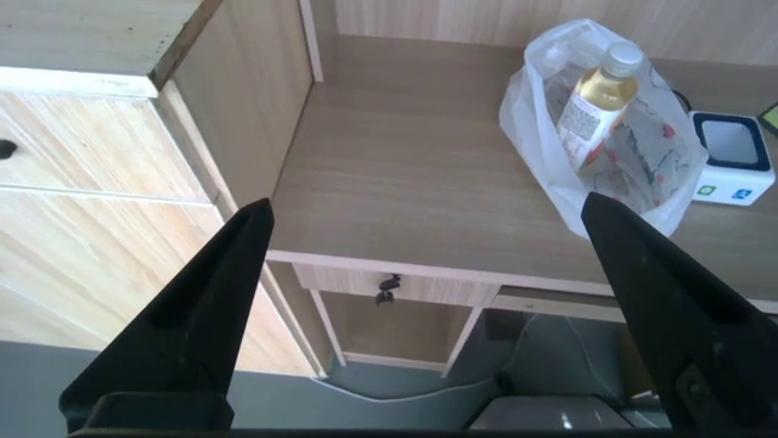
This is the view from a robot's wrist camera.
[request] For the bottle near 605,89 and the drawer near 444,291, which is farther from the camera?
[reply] The drawer
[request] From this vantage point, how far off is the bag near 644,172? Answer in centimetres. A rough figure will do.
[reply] 52 cm
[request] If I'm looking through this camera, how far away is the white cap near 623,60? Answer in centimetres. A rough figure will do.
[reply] 42 cm
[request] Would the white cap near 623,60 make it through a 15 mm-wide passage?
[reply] No
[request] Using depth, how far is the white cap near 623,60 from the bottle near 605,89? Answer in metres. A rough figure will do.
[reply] 0.03 m
